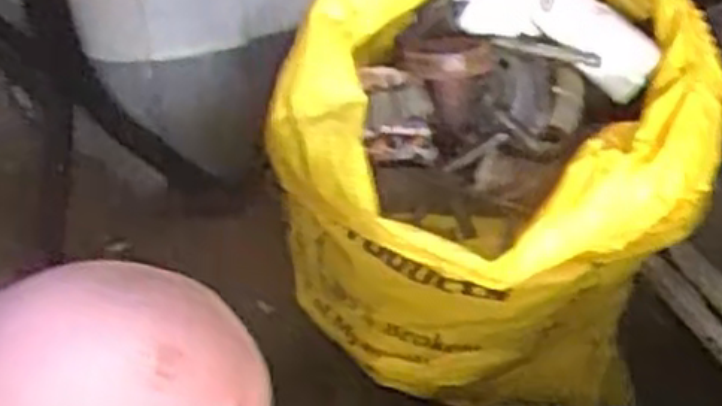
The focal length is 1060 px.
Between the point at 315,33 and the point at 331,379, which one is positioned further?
the point at 331,379

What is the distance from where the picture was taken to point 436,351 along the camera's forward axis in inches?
32.27

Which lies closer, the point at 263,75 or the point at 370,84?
the point at 370,84

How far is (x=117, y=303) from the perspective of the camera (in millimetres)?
402

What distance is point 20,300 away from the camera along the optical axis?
41.0 cm

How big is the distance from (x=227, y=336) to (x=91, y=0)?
525 millimetres

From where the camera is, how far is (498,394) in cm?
88.0

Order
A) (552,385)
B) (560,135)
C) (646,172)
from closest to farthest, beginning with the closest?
(646,172)
(560,135)
(552,385)

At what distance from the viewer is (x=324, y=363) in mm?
953

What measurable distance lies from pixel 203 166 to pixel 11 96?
29.4 cm

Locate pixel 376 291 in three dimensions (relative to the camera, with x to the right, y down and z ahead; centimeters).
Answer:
(1.3, 6.6, 80.9)

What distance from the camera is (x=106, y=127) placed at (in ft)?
3.22

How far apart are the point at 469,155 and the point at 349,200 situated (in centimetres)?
13.9

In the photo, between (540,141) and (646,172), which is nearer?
(646,172)

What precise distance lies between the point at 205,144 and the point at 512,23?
359 millimetres

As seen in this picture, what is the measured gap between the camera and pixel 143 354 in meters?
0.39

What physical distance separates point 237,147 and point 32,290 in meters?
0.58

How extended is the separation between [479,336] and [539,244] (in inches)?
8.13

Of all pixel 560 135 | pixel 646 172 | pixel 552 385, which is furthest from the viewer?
pixel 552 385

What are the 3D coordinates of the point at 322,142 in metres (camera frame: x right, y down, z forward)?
(-0.022, -0.036, 0.633)

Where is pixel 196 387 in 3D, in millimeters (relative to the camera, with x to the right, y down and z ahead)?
(-57, 64, 393)

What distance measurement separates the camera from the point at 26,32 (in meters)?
0.93

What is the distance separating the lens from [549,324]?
807 mm
